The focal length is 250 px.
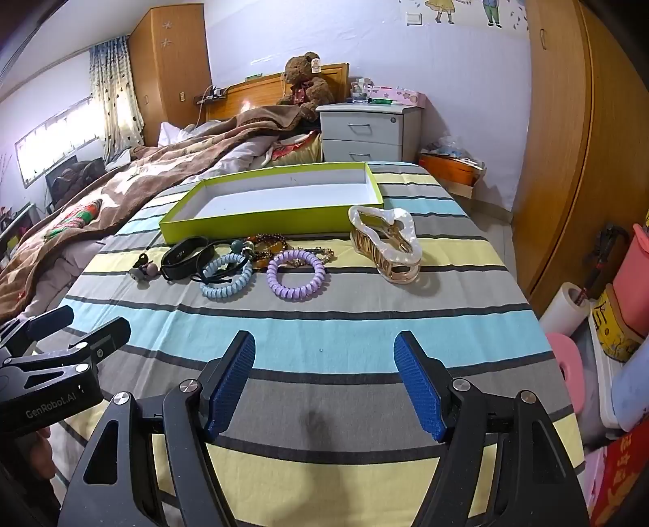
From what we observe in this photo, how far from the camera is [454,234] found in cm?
25.2

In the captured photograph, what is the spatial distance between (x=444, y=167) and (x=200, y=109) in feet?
6.916

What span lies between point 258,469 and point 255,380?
60 mm

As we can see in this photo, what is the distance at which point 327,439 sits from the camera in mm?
118

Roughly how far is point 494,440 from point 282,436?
130 mm

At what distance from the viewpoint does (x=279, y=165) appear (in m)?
0.971

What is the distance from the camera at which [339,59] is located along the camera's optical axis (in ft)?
3.700

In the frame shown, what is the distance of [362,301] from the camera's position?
0.194 metres

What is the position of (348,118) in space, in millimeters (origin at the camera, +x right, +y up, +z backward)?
(113, 667, -935)

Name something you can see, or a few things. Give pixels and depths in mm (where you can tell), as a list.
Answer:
- purple coil tie (298,274)
- wooden wardrobe (568,142)
- black band (187,256)
- blue coil tie (226,292)
- lime-green box (260,225): 268 mm
- bear hair tie (143,271)

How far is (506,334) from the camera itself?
0.496ft

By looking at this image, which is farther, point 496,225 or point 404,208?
point 496,225

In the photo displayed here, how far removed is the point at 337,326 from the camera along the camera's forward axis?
178mm

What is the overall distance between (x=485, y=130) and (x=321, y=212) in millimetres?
1342

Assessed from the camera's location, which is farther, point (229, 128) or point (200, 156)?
point (229, 128)

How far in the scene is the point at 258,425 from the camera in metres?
0.125

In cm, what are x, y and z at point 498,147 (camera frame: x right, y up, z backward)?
(96.2, 68.3, -98.9)

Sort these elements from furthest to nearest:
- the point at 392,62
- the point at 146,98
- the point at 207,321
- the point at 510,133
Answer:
the point at 146,98 > the point at 392,62 > the point at 510,133 > the point at 207,321
